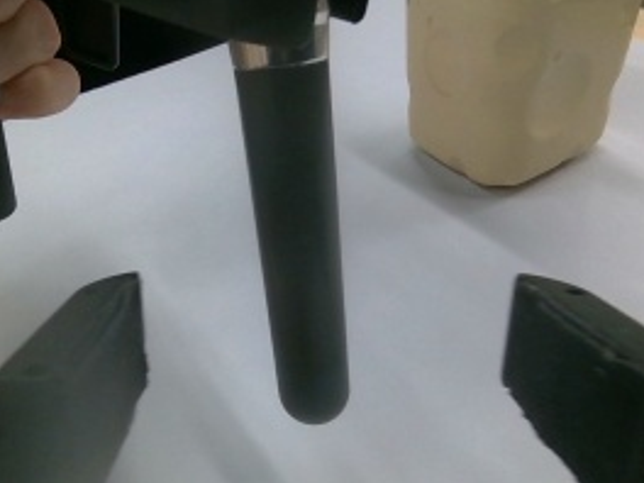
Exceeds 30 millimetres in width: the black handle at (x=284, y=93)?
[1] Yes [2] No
[2] No
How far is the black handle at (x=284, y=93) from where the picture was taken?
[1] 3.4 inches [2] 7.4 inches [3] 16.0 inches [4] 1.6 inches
[1] 3.4 inches
